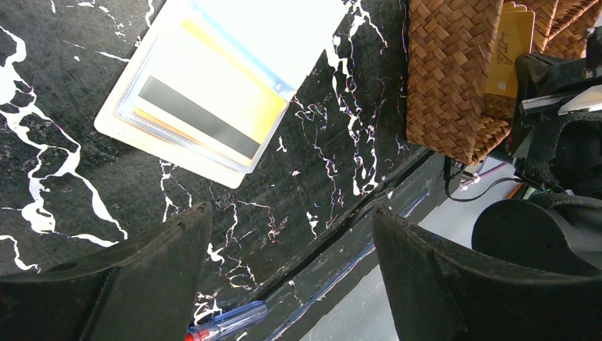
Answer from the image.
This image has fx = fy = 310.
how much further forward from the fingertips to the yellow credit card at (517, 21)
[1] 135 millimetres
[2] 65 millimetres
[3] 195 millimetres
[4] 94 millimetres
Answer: [3] 195 millimetres
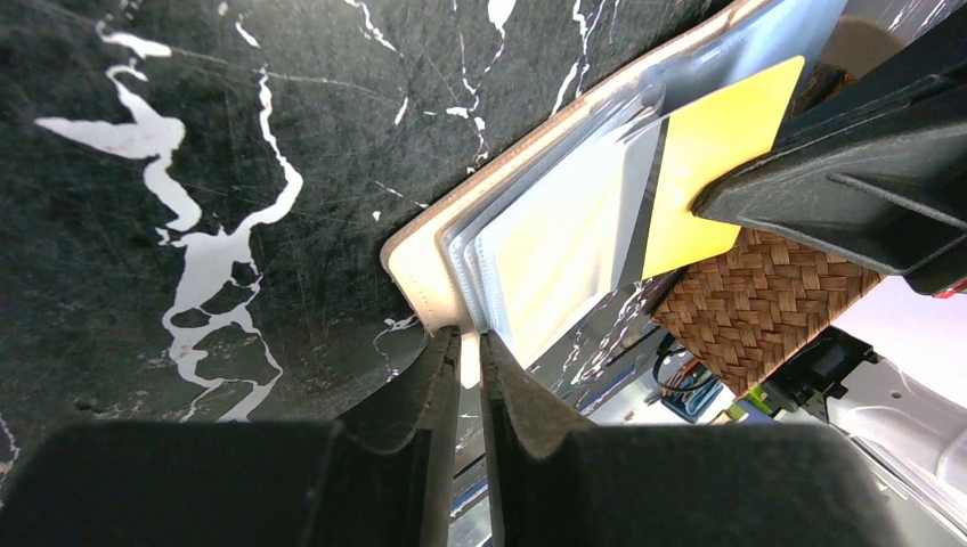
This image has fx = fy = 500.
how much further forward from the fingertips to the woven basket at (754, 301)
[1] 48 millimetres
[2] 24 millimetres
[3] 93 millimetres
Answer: [3] 93 millimetres
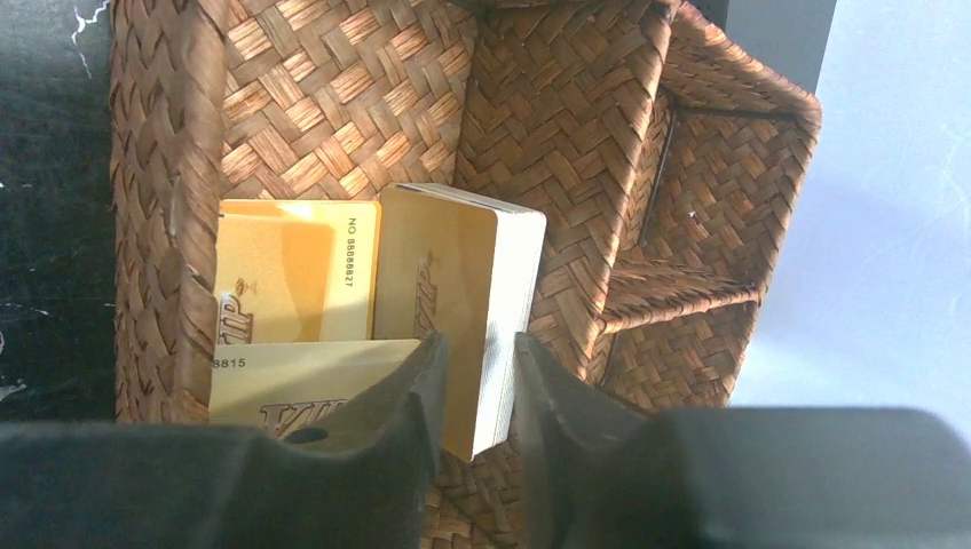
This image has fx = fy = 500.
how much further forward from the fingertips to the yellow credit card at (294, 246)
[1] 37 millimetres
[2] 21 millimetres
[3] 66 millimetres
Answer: [2] 21 millimetres
